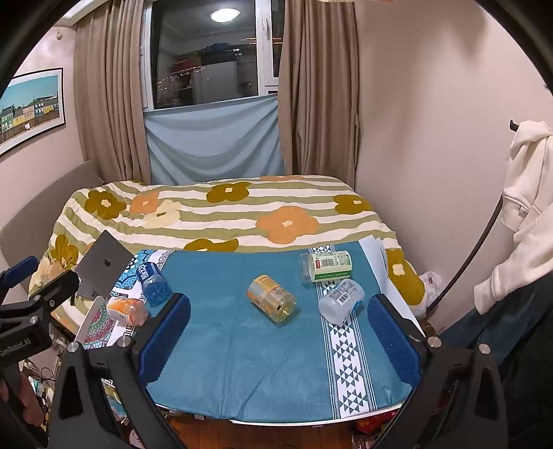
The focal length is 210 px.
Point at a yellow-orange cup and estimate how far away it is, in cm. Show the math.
Location: (272, 298)
Opposite edges: (252, 281), (290, 315)
Apparent span = sqrt((290 - 252)**2 + (315 - 281)**2) = 51 px
Actual span ~ 9.3 cm
Distance = focal length * actual span / apparent span = 210 * 9.3 / 51 = 38.3 cm
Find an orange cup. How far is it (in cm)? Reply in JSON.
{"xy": [127, 312], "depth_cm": 31.6}
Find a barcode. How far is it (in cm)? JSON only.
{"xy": [341, 299], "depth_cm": 34.2}
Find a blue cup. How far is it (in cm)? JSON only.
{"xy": [155, 284], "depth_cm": 38.0}
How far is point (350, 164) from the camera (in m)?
1.411
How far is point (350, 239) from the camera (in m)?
0.797
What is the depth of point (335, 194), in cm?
117.8
